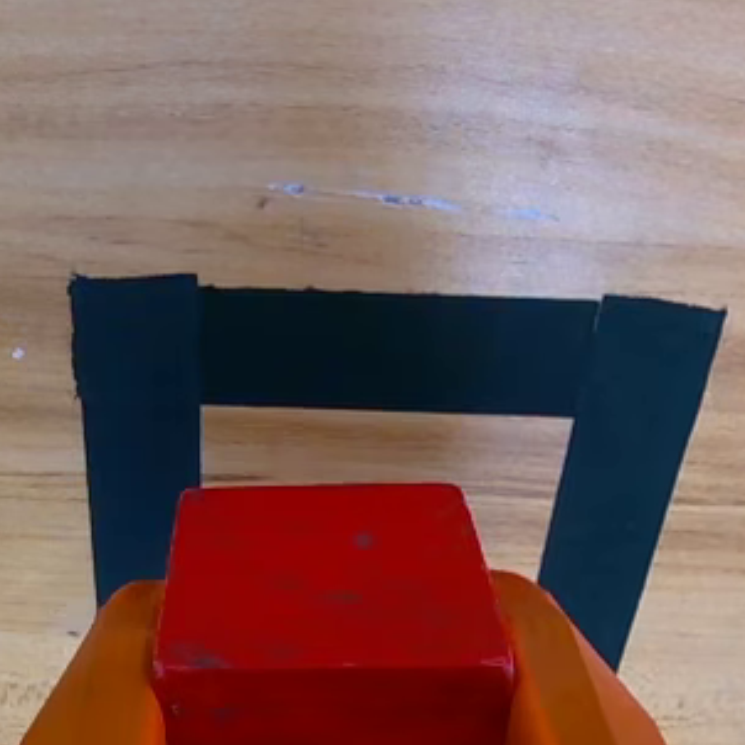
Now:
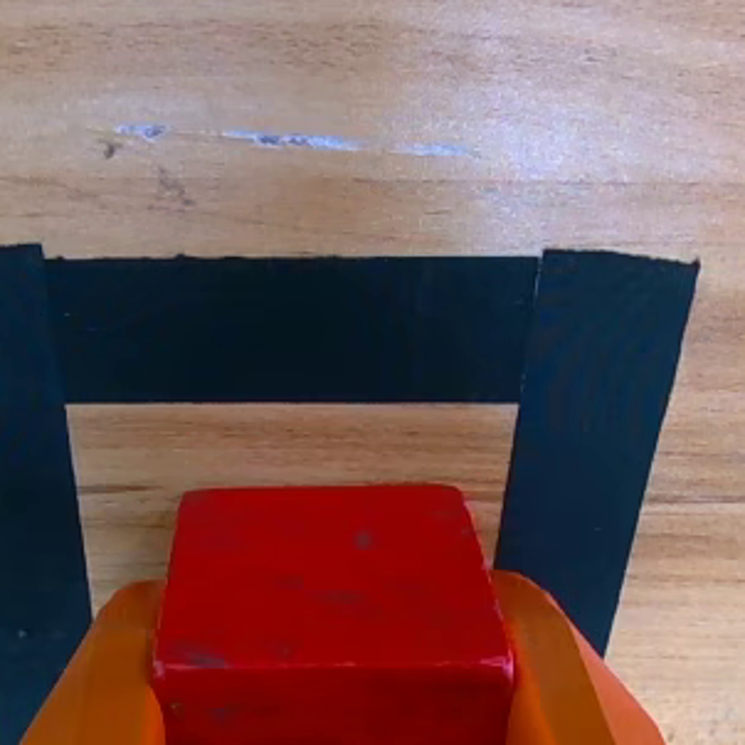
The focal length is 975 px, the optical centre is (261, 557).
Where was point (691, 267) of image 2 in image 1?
[720, 313]
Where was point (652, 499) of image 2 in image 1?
[677, 500]
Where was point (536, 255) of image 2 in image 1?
[597, 299]
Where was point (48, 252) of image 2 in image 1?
[202, 281]
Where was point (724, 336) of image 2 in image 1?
[742, 369]
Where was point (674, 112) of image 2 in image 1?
[713, 192]
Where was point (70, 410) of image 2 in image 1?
[204, 411]
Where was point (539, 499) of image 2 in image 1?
[584, 497]
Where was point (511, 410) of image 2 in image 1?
[568, 423]
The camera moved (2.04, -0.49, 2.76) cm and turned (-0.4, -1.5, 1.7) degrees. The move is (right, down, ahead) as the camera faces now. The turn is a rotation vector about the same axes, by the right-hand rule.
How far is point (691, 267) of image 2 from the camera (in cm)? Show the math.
Match in image 1: (720, 313)
Lens distortion: small
Corrected for the turn = (720, 313) rotated by (0.4, 1.5, -1.7) degrees = (745, 288)
Parallax in x = 745 − 691 = 54 px
Pixels from centre = 745 − 261 = 484 px
Depth = (focal length × move right − pixels from centre × move ahead) ÷ parallax = (975 × 2.04 − 484 × 2.76) ÷ 54 = (1989 − 1335.84) ÷ 54 = 653.16 ÷ 54 = 12.1 cm
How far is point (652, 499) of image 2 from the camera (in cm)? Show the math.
Match in image 1: (677, 500)
Lens distortion: small
Corrected for the turn = (677, 500) rotated by (0.4, 1.5, -1.7) degrees = (706, 480)
Parallax in x = 706 − 652 = 54 px
Pixels from centre = 706 − 261 = 445 px
Depth = (focal length × move right − pixels from centre × move ahead) ÷ parallax = (975 × 2.04 − 445 × 2.76) ÷ 54 = (1989 − 1228.2) ÷ 54 = 760.8 ÷ 54 = 14.1 cm
